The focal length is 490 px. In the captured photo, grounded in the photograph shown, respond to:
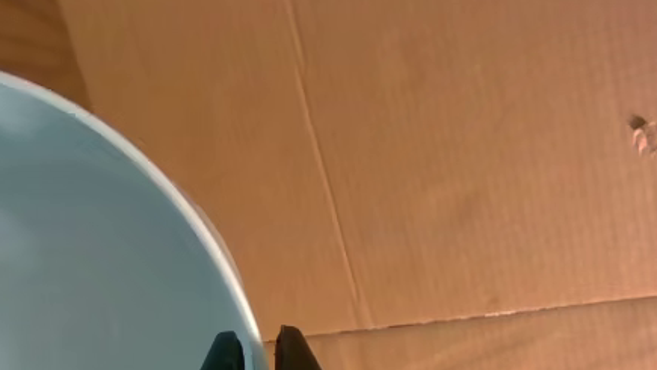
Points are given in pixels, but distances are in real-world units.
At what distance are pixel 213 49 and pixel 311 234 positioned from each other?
0.151 meters

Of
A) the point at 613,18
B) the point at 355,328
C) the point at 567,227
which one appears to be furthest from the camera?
the point at 355,328

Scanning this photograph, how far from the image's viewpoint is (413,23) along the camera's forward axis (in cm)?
32.0

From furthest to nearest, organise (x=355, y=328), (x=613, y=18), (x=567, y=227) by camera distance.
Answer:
(x=355, y=328)
(x=567, y=227)
(x=613, y=18)

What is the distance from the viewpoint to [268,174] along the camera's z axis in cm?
35.6

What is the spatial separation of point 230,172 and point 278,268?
0.267ft

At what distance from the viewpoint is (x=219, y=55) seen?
341 millimetres

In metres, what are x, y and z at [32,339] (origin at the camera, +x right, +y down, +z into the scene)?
(-0.082, 0.043, 0.126)

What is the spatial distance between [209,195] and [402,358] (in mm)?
191

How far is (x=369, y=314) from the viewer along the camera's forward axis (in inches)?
14.64

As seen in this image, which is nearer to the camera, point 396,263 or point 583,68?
point 583,68

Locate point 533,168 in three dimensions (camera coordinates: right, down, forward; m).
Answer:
(0.129, -0.011, 0.332)

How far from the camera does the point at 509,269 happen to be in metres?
0.349

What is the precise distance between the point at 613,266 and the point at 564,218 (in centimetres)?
4.5

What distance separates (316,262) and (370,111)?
118 millimetres

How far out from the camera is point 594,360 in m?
0.356

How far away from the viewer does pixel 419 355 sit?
0.374m

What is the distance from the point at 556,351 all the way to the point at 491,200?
0.117 m

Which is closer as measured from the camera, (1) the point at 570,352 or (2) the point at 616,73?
(2) the point at 616,73

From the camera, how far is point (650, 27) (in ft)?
1.004

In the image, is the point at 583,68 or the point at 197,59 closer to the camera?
the point at 583,68

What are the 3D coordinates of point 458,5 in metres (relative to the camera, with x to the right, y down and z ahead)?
(0.079, -0.111, 0.315)

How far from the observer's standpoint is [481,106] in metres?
0.327
